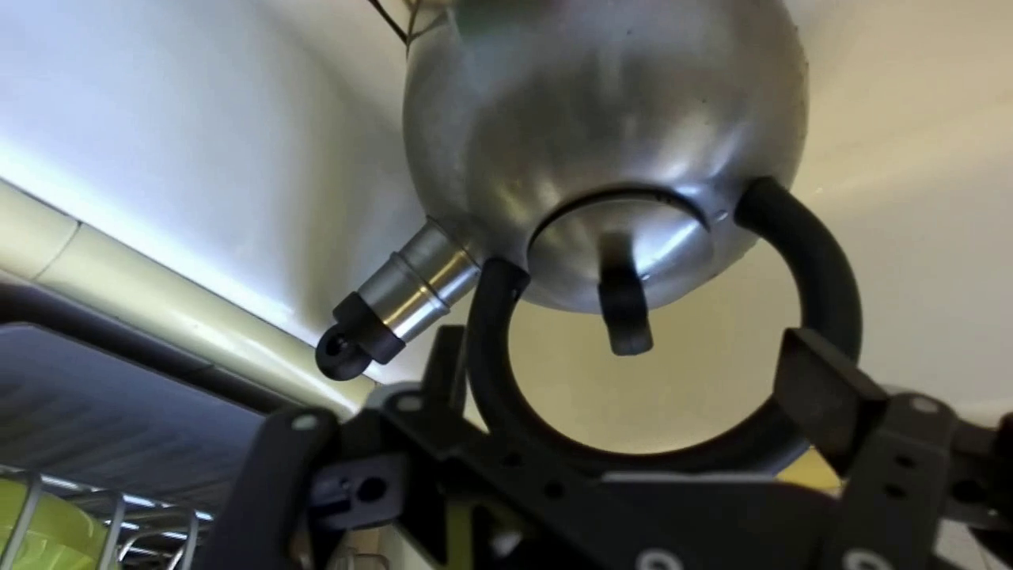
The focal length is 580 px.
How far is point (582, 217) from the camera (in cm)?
21.9
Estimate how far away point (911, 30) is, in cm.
29.0
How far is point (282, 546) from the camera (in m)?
0.079
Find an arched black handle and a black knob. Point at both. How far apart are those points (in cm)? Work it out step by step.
Arched black handle: at (835, 277), depth ≈ 19.4 cm
Black knob: at (624, 317), depth ≈ 21.7 cm
Difference in the image plane ≈ 6.7 cm
Depth difference = 21.7 - 19.4 = 2.3 cm
Total distance = √(difference in the image plane² + depth difference²) = √(6.7² + 2.3²) = 7.1 cm
